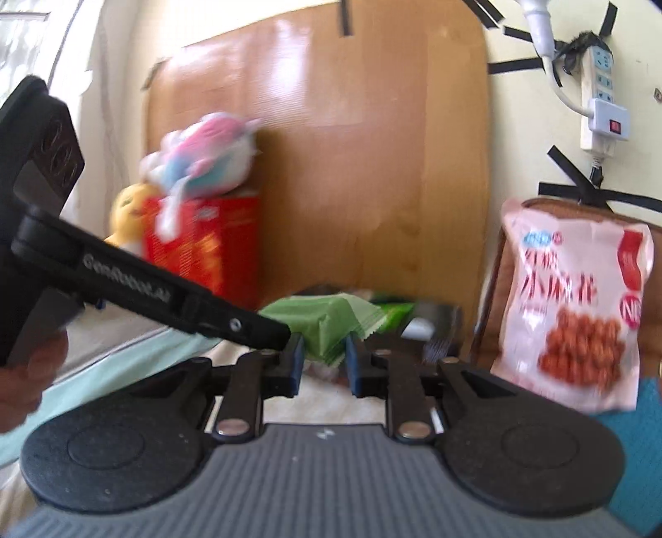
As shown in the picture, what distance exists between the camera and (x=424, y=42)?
1.088 ft

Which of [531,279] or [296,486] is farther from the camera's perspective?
[531,279]

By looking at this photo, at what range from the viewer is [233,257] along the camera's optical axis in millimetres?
464

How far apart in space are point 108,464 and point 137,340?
40.0 cm

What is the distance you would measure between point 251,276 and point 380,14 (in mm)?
480

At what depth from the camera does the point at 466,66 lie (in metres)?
0.32

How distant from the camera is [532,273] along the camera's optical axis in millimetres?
282

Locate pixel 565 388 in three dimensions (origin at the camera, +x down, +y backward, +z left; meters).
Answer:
(0.130, -0.226, -0.255)

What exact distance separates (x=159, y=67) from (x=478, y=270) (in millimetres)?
795

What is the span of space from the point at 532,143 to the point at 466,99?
0.350 feet

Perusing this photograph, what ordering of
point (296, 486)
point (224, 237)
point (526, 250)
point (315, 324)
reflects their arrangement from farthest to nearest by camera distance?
1. point (224, 237)
2. point (526, 250)
3. point (315, 324)
4. point (296, 486)

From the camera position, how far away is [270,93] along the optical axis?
45.3cm

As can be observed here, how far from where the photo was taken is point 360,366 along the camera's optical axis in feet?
0.32

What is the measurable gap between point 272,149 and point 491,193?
1.119 feet

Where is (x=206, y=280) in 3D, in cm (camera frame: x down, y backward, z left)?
(2.6, -45.6, 18.1)

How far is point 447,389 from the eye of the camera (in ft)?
0.24

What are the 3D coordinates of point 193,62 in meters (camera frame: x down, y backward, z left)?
(-0.428, -0.507, 0.275)

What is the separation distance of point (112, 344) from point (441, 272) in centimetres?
47.0

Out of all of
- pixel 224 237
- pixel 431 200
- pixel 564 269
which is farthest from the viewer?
pixel 224 237

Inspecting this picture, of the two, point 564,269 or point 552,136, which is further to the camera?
point 552,136

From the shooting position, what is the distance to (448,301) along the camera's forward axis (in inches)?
16.33

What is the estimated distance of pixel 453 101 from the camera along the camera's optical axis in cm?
33.4

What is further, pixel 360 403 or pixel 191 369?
pixel 360 403
